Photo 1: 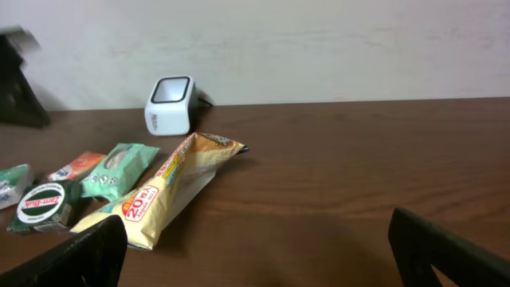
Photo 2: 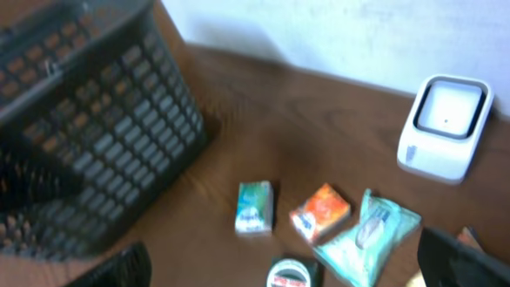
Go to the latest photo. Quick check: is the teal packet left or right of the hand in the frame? Right.
